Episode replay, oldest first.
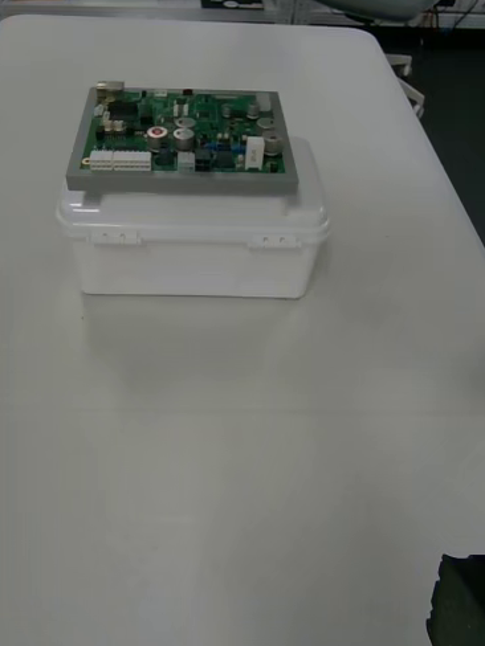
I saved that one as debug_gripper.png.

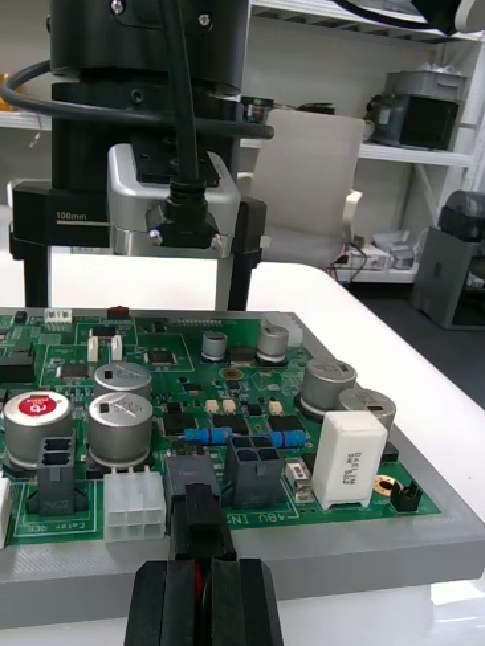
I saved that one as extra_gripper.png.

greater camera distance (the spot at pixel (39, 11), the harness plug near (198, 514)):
spot at pixel (39, 11)
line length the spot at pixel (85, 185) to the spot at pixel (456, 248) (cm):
278.0
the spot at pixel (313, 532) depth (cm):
13.0
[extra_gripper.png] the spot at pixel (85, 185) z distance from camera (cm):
21.7
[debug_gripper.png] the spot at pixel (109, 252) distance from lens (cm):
47.3
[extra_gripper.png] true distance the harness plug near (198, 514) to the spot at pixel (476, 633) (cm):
10.5
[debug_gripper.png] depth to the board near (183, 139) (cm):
45.4
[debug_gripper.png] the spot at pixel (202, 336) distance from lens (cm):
51.6
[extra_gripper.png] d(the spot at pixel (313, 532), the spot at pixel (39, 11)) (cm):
292.6
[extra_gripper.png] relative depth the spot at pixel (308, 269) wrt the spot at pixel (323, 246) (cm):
-125.3
